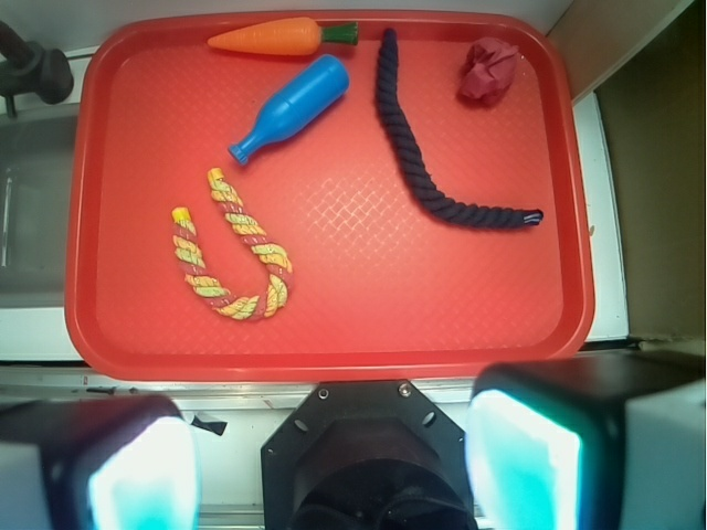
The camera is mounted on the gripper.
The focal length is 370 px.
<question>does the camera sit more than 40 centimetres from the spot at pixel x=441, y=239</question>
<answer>no</answer>
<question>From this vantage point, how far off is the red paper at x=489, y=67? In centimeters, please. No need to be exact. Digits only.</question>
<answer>27</answer>
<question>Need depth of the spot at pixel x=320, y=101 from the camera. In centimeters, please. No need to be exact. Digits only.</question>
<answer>27</answer>
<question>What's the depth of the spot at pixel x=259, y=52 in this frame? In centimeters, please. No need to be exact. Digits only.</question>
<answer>28</answer>
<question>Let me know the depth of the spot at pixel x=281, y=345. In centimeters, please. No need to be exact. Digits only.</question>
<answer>27</answer>
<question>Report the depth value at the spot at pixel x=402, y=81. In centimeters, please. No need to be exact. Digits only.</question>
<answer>29</answer>
